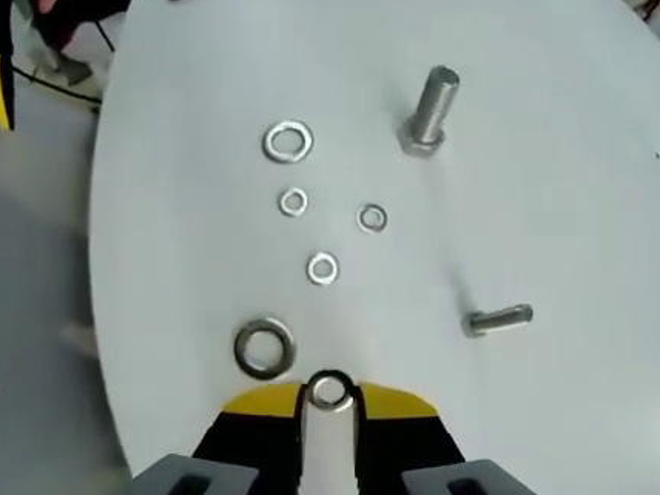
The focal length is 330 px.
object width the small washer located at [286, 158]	0.034 meters
